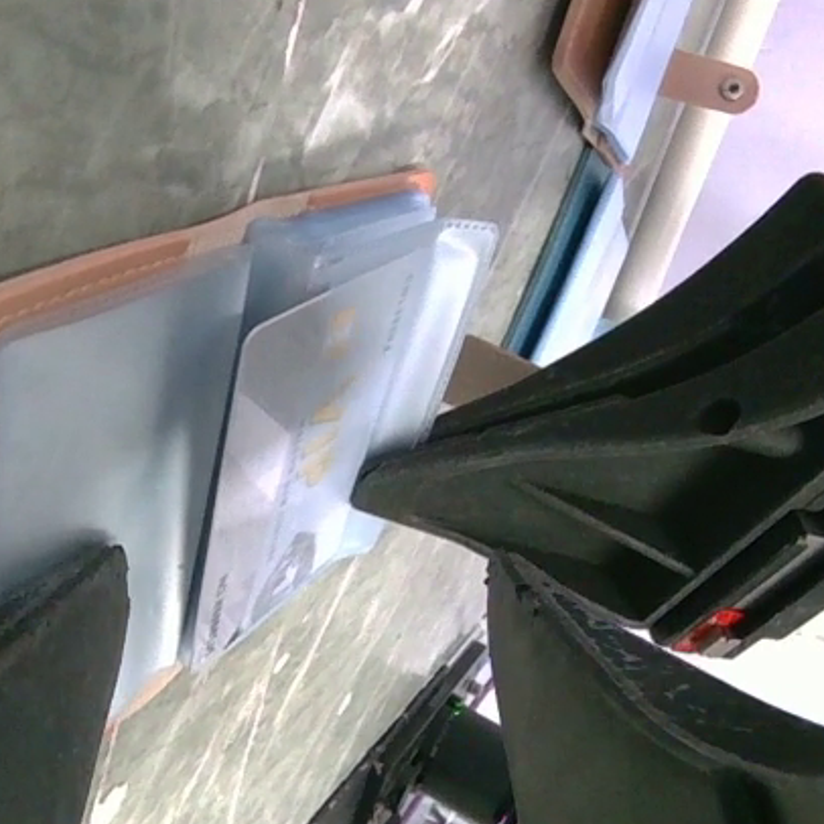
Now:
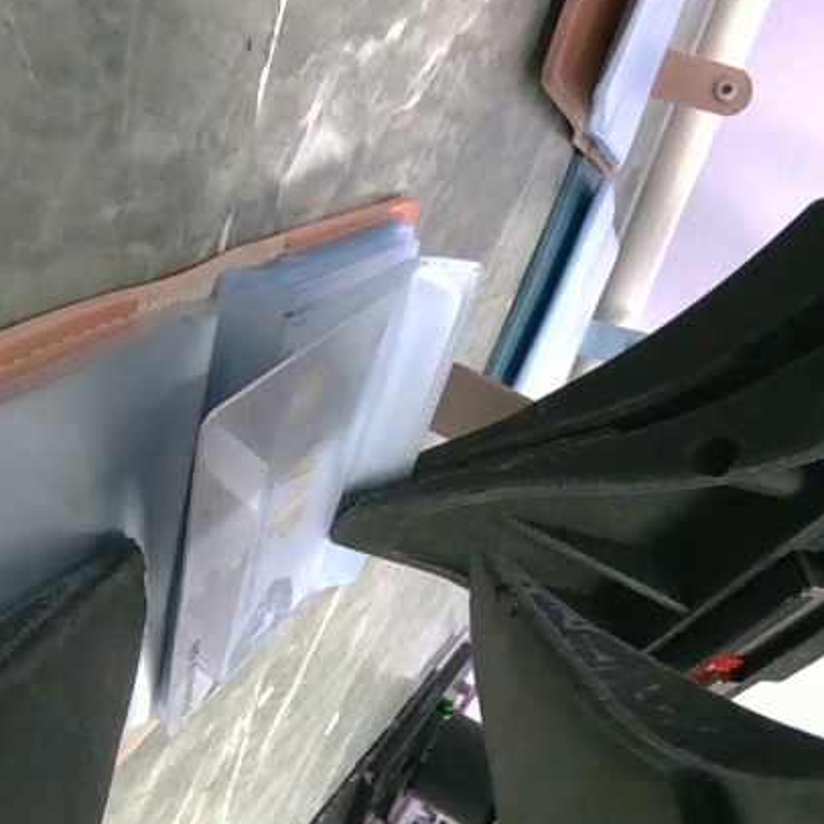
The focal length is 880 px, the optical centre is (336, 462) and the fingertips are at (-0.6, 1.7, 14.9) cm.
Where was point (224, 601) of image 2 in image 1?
[253, 538]
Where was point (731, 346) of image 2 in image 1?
[730, 309]
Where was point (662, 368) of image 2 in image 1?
[666, 331]
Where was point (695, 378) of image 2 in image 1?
[696, 340]
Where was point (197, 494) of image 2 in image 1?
[233, 426]
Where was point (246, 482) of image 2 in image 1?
[280, 415]
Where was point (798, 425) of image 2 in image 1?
[796, 384]
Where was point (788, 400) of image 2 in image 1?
[786, 361]
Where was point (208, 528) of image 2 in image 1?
[242, 458]
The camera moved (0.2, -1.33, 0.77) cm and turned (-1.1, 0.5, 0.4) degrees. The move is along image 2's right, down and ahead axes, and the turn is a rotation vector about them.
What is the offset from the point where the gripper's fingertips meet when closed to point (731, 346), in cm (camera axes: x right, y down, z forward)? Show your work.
Same point in image 1: (730, 309)
Lens distortion: small
Without the rotation = (730, 309) rotated by (1.1, -0.5, -0.4) degrees = (721, 289)
Disparity in y = 289 - 346 = -57 px
Pixels from centre = 289 - 462 = -173 px
Depth = (focal length · move down - pixels from centre · move ahead) / disparity = (880 · (-1.33) - (-173) · 0.77) / (-57) = (-1170.4 - (-133.21)) / (-57) = -1037.19 / (-57) = 18.2 cm
Right of the camera = (x - centre x) · depth / focal length = (731 - 336) · 18.2 / 880 = 8.2 cm
Down from the camera = (y - centre y) · depth / focal length = (346 - 462) · 18.2 / 880 = -2.4 cm
Offset = (right, down, depth) - fingertips = (8.2, -2.4, 18.2) - (-0.6, 1.7, 14.9) = (8.8, -4.1, 3.3) cm
Between the fingers? no
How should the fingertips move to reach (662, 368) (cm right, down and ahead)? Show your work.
Same point in image 1: (666, 331)
Lens distortion: small
Without the rotation = (666, 331) rotated by (1.1, -0.5, -0.4) degrees = (657, 312)
Disparity in y = 312 - 368 = -56 px
Pixels from centre = 312 - 462 = -150 px
Depth = (focal length · move down - pixels from centre · move ahead) / disparity = (880 · (-1.33) - (-150) · 0.77) / (-56) = (-1170.4 - (-115.5)) / (-56) = -1054.9 / (-56) = 18.8 cm
Right of the camera = (x - centre x) · depth / focal length = (662 - 336) · 18.8 / 880 = 7.0 cm
Down from the camera = (y - centre y) · depth / focal length = (368 - 462) · 18.8 / 880 = -2.0 cm
Offset = (right, down, depth) - fingertips = (7.0, -2.0, 18.8) - (-0.6, 1.7, 14.9) = (7.6, -3.7, 3.9) cm
Between the fingers? no
